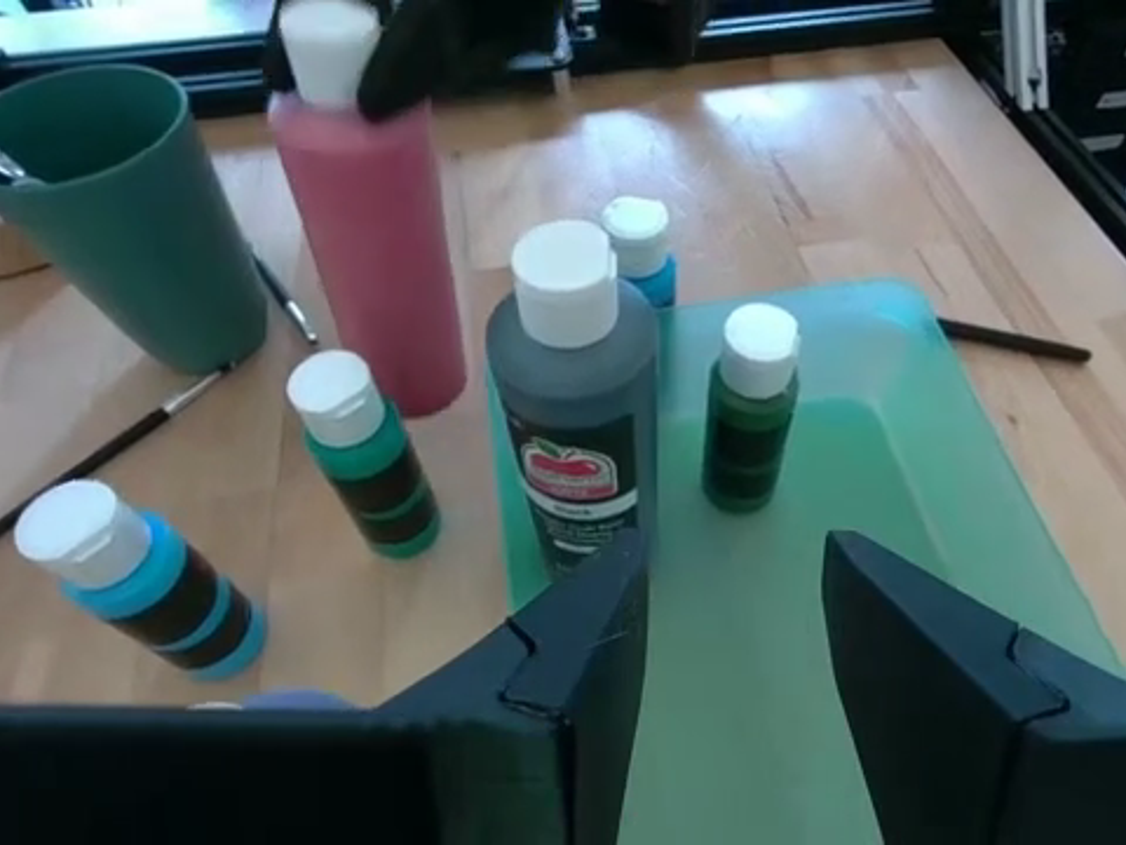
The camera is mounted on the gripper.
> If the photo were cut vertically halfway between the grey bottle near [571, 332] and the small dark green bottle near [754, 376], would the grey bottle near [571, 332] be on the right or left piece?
left
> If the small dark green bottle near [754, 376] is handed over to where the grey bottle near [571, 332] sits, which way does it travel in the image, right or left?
left
